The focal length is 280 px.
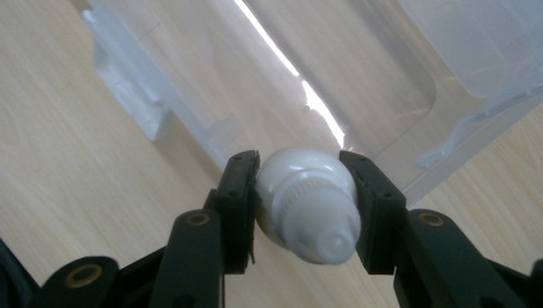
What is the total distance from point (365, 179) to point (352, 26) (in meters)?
0.210

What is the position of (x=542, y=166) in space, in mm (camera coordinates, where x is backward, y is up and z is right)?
(-257, -12, 252)

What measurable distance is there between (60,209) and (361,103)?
11.24 inches

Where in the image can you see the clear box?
[359,77]

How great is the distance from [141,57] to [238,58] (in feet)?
0.369

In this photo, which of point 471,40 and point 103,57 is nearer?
point 103,57

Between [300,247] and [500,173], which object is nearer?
[300,247]

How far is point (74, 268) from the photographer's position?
0.056 metres

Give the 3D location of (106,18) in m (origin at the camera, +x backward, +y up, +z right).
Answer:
(-0.147, 0.072, -0.087)

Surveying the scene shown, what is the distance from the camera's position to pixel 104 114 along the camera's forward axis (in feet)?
0.805

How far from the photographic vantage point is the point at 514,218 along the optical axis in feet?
0.847

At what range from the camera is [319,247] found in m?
0.066

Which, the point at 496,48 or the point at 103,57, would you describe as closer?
the point at 103,57

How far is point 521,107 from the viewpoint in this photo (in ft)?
0.838

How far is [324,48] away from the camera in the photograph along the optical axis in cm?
25.0

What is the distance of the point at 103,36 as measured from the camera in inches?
5.79

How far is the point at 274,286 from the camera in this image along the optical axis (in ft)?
0.833

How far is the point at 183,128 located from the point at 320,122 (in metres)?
0.122

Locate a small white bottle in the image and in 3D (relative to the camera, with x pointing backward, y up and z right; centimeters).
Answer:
(307, 209), at (-7.0, -1.4, 0.9)
